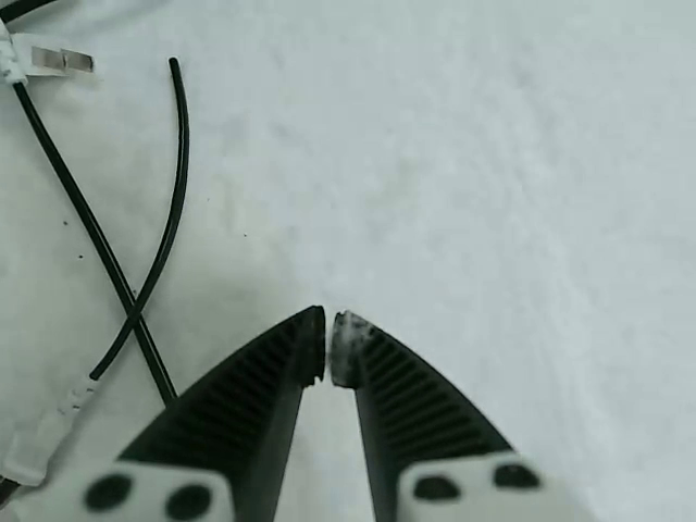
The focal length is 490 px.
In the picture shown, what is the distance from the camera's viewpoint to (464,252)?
17.3cm

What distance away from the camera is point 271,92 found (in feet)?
0.615

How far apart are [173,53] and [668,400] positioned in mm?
216

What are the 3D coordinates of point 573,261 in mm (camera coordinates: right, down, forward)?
(79, 3, 168)

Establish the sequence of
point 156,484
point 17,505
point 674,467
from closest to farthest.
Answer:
point 156,484
point 674,467
point 17,505

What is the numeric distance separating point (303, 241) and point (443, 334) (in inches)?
2.35

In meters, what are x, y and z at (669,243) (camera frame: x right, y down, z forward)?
(0.109, -0.004, 0.165)

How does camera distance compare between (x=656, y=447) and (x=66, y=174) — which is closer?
(x=656, y=447)

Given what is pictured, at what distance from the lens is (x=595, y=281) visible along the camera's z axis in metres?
0.167

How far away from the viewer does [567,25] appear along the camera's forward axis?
175mm

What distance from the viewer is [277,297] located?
0.181 metres

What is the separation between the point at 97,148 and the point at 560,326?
184mm

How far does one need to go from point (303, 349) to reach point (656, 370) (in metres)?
0.121

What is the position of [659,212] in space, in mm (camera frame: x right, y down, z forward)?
(106, -14, 166)

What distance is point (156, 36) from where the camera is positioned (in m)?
0.196

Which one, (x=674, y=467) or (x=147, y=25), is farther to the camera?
(x=147, y=25)

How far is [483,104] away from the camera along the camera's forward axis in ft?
0.579

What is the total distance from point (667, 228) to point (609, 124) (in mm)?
40

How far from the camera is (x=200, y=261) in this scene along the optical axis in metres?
0.186

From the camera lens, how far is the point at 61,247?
0.193 meters

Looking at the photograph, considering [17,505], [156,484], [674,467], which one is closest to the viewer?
[156,484]

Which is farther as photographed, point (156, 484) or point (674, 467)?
point (674, 467)

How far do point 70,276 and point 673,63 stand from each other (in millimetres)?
232
